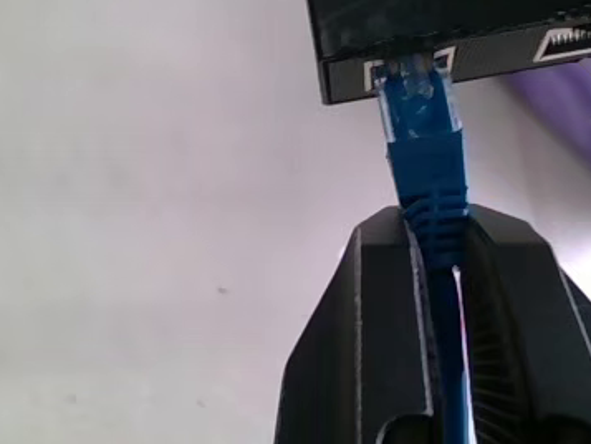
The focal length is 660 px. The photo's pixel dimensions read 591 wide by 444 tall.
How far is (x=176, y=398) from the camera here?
0.525 feet

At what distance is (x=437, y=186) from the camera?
0.09m

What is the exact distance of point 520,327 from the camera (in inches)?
2.62

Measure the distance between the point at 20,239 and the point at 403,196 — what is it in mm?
97

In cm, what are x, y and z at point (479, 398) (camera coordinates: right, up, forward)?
(2.1, -2.0, 7.5)

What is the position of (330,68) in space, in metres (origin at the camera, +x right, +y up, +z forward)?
(0.005, 0.022, 0.092)

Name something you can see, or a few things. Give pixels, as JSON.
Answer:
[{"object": "blue Ethernet cable", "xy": [427, 156]}]

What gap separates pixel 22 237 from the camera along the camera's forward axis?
15.1 centimetres

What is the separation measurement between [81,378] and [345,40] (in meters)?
0.10

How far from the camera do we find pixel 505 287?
7.3 centimetres

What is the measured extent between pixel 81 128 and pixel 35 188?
0.065 ft

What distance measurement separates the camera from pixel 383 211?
0.314ft

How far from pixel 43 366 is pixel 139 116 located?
6.8cm

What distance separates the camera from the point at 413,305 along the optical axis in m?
0.07

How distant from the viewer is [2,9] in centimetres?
16.2

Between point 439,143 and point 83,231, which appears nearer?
point 439,143

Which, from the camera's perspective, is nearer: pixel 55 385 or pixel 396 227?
pixel 396 227

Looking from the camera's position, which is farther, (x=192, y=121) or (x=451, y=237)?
(x=192, y=121)
